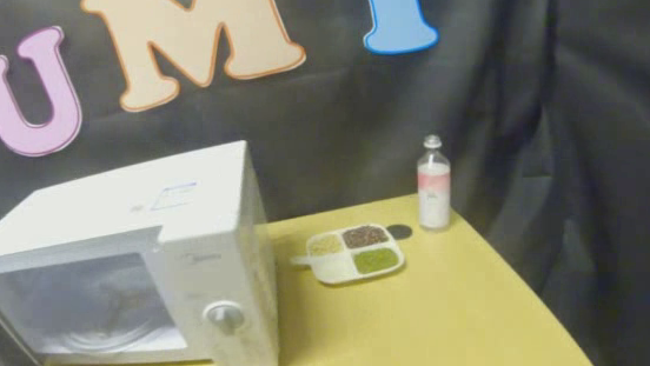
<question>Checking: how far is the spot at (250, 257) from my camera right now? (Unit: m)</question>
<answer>0.373</answer>
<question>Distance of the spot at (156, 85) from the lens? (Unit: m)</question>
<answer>0.647</answer>
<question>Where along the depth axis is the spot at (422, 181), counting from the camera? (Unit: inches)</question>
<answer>26.5</answer>
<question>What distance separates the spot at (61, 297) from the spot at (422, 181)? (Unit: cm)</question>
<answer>69.8</answer>
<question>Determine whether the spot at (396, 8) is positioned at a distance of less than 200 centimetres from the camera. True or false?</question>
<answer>True</answer>
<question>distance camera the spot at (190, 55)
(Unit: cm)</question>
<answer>63.6</answer>
